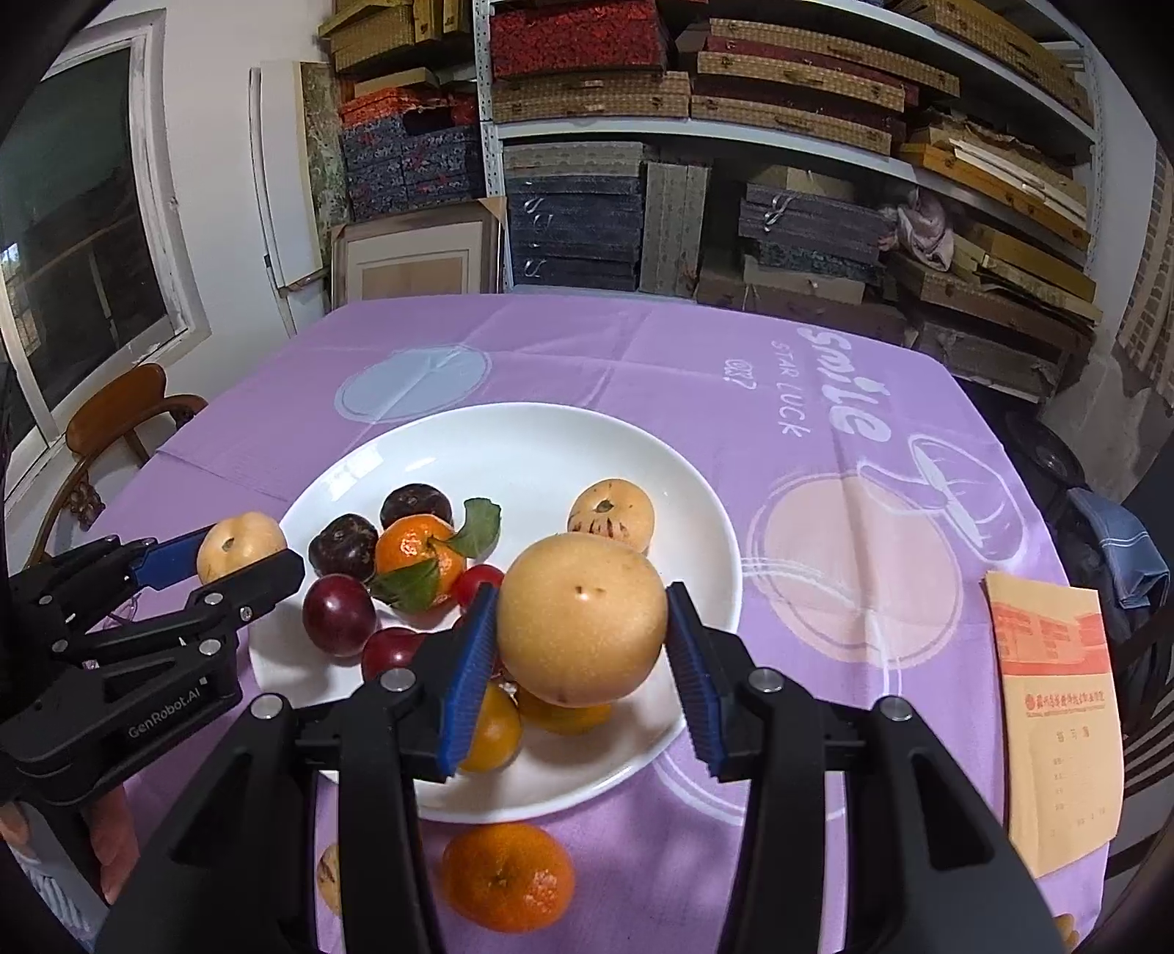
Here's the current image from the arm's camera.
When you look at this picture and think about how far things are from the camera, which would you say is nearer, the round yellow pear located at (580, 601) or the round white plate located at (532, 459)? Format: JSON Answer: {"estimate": "round yellow pear"}
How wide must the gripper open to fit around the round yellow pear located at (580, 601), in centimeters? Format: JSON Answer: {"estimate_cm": 4.1}
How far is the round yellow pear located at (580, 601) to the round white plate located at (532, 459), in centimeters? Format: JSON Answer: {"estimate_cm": 20.7}
